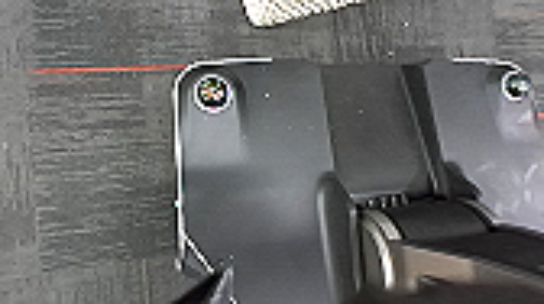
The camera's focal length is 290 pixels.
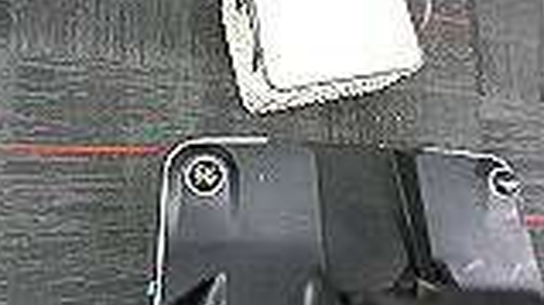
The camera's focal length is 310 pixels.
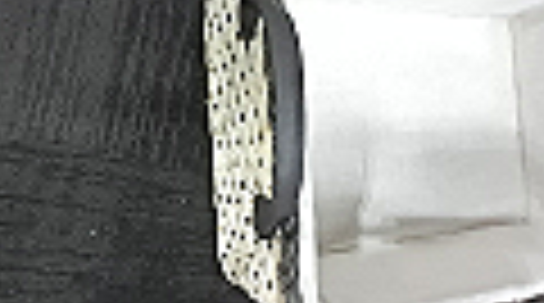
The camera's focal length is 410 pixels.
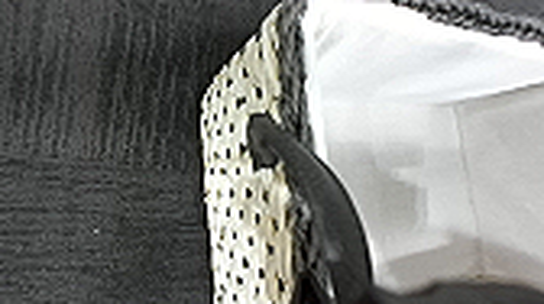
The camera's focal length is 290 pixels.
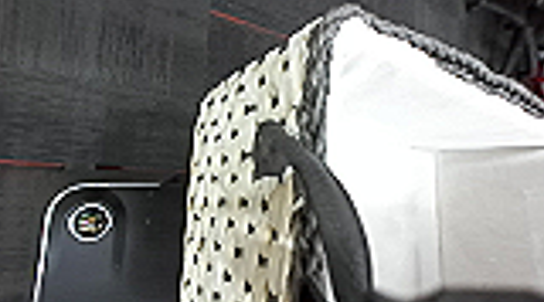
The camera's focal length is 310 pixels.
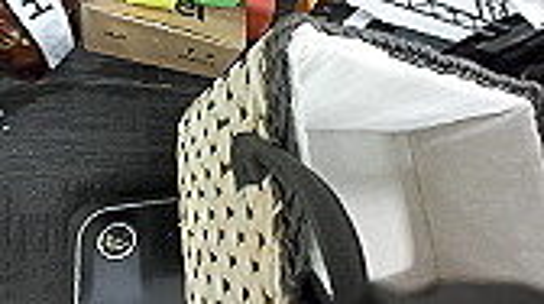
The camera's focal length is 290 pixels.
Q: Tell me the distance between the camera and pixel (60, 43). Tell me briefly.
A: Maybe 46.8 cm.
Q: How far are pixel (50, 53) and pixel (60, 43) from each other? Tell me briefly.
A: Around 2.3 cm, point to point.
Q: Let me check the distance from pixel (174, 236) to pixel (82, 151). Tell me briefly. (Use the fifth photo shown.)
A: About 33.1 cm apart.
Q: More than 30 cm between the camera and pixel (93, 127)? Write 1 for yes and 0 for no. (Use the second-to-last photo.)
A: 1
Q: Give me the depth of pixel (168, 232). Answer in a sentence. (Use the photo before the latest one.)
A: It's about 49.0 cm away.
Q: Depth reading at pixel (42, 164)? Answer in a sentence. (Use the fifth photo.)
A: It's roughly 61.4 cm from the lens.
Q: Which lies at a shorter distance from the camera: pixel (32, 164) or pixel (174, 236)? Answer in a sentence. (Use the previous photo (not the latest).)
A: That would be pixel (174, 236).
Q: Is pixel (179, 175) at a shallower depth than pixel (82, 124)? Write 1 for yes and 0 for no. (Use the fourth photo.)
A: 0
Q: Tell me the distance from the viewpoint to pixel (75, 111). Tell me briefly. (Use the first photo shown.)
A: 61.5 cm or so.
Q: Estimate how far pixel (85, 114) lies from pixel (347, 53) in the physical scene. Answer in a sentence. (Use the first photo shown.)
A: It's about 64.7 cm.
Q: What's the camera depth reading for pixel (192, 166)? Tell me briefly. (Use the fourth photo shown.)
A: Looks like 32.5 cm.
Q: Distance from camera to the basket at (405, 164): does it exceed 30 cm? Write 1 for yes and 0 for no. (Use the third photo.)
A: 1
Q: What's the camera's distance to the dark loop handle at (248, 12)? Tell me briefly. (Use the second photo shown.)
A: Around 59.4 cm.
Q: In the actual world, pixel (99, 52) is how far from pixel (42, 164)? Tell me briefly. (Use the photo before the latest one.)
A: Around 27.3 cm.
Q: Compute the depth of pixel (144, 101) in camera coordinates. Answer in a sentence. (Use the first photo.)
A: The camera is 64.7 cm from pixel (144, 101).
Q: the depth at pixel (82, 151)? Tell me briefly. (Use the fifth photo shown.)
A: 65.6 cm or so.
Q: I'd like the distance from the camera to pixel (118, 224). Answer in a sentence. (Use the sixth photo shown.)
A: It's about 46.0 cm away.
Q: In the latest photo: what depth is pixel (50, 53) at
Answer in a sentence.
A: It's 45.8 cm away.
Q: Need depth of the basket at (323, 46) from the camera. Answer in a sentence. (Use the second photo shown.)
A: The camera is 62.5 cm from the basket at (323, 46).
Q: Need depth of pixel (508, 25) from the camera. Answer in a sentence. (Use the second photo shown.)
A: The depth is 107.4 cm.
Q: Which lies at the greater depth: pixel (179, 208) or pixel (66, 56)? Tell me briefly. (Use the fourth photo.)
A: Pixel (179, 208), by depth.
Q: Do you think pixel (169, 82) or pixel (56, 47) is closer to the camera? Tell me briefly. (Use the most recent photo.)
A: Pixel (56, 47), I think.
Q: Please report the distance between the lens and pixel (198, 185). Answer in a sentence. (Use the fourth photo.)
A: It's 33.1 cm away.
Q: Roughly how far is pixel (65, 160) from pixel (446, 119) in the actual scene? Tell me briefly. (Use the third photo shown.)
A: About 39.1 cm, straight-line.
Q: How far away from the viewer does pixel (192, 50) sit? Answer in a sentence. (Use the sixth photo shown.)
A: The camera is 54.4 cm from pixel (192, 50).
